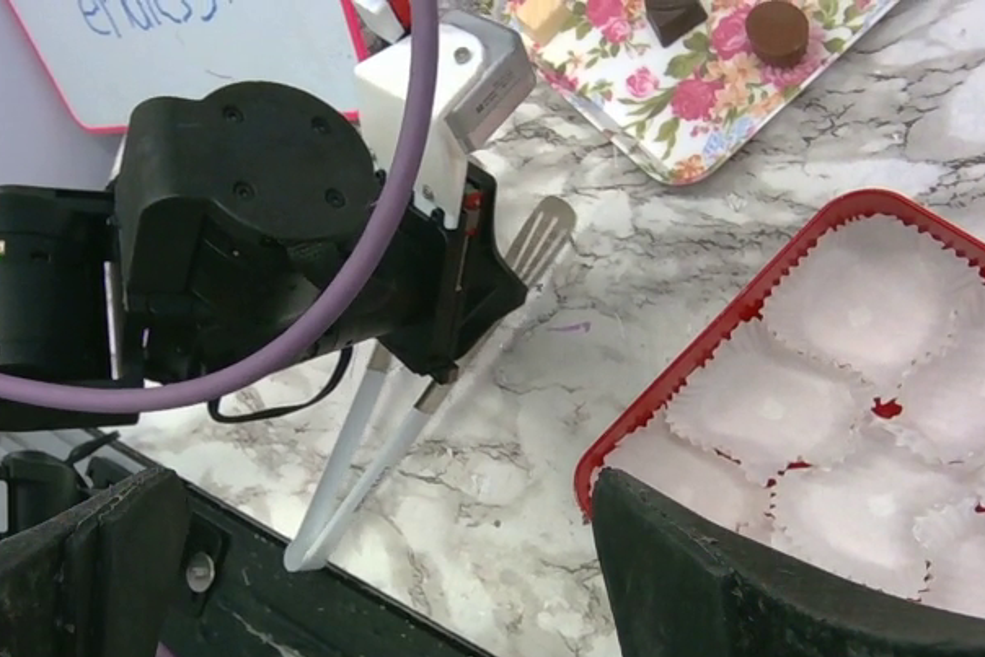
1. If a curtain were drawn across the photo starting from the left edge, would the floral tray at pixel column 682, row 98 be hidden before the centre is?
(1) no (2) yes
(1) no
2. Where, right or left, would the red box at pixel column 865, row 202 be in a left-right mirrored copy of the picture?
(1) left (2) right
(1) left
